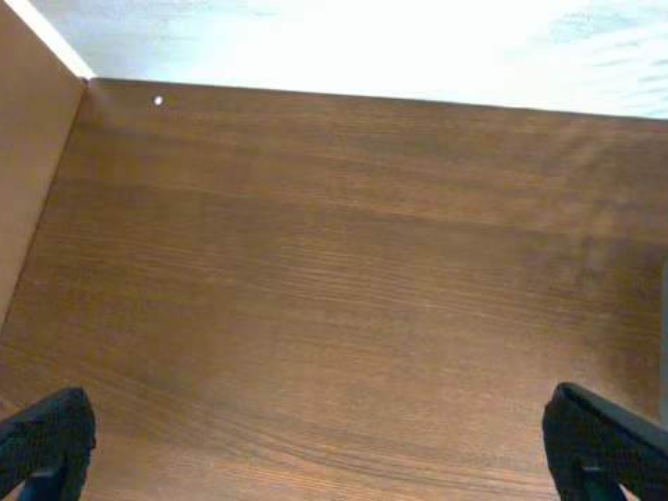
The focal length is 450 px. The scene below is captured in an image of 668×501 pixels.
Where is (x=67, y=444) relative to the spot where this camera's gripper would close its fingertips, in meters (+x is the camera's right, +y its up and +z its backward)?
(-0.047, -0.002, 0.012)

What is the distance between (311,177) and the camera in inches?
20.84

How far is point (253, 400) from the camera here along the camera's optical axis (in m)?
0.460

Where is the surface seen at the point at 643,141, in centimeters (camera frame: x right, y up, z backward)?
(34.7, 12.3, -50.8)

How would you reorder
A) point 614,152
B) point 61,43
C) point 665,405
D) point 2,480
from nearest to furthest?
point 2,480, point 665,405, point 614,152, point 61,43

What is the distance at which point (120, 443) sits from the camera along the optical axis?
459 millimetres

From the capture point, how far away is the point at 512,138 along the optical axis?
52.3 cm

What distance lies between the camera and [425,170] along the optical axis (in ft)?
1.706

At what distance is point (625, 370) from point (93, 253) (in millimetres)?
583

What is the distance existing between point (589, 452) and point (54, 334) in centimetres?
55.5

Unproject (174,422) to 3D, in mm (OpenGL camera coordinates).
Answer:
(-164, -177, -460)

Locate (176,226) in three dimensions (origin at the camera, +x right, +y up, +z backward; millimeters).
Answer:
(-185, 29, -526)

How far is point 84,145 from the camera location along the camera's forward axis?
57.1 cm

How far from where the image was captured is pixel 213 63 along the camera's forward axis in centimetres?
54.0

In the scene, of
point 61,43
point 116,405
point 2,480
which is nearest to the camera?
point 2,480

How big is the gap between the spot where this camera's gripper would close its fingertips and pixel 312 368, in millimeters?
381

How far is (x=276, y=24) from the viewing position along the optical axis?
1.520ft

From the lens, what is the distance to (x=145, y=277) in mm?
510

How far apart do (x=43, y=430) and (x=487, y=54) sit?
493 millimetres

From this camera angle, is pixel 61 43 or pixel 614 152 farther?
pixel 61 43

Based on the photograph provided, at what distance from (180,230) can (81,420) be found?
1.503 feet

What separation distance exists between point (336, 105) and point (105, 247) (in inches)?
12.78

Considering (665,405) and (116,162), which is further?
(116,162)

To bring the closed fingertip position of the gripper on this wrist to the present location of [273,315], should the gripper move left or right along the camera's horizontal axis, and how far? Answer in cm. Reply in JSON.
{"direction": "left", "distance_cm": 6.3}

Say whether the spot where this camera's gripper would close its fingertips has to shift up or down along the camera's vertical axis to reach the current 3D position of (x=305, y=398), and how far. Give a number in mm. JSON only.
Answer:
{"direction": "down", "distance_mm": 116}

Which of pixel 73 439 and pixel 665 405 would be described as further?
pixel 665 405

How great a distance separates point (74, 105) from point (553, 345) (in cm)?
64.4
